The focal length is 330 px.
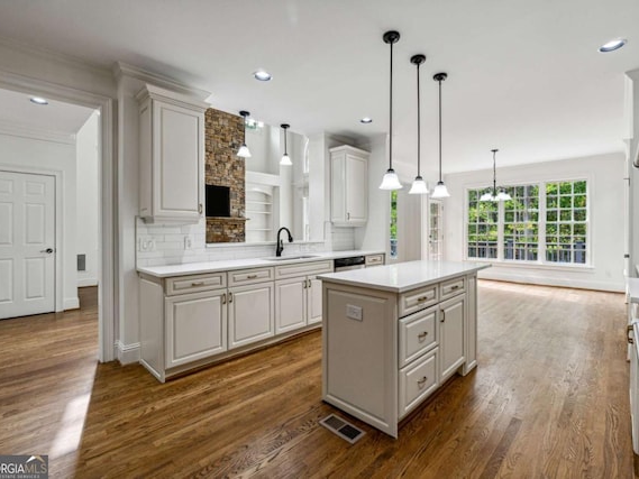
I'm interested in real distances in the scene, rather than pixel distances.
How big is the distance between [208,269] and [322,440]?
5.30 ft

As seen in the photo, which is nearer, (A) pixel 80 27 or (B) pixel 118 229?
(A) pixel 80 27

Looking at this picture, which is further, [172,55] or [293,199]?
[293,199]

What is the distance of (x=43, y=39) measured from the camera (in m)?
2.55

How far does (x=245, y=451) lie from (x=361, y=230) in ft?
12.0

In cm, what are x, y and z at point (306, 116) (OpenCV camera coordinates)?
(-16, -154, 408)

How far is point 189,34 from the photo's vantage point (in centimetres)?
243

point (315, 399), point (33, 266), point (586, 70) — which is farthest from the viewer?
point (33, 266)

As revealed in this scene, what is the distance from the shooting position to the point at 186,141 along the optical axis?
10.0 feet

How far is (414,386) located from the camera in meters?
2.01

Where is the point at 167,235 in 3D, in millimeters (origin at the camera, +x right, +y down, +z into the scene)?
(-1449, -43, 3226)

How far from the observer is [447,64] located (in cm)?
279

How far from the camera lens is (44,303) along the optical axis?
4.76 metres

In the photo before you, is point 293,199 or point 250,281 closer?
point 250,281

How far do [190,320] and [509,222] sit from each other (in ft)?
23.6

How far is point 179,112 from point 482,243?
7.15 meters

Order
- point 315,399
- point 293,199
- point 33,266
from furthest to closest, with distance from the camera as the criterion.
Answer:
point 293,199, point 33,266, point 315,399

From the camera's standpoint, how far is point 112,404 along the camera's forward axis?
2.33m

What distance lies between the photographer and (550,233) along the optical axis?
22.3 ft

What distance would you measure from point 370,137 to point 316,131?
2.79 ft

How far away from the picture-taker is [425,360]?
2092 mm

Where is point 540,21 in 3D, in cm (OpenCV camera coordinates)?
(153, -150, 218)

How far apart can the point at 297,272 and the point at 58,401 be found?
2111mm
